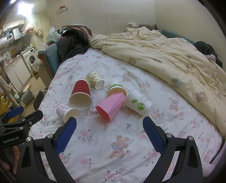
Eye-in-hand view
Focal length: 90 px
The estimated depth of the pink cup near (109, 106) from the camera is 10.3 inches.
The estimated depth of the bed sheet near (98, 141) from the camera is 9.4 inches.
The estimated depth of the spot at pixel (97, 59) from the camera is 24.5 inches.
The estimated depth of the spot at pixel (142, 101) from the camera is 10.3 inches.
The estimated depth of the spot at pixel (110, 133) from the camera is 9.9 inches.
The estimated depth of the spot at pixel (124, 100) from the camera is 11.6 inches.
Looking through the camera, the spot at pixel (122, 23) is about 46.2 inches away.
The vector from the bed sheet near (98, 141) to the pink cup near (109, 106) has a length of 4.5 inches.
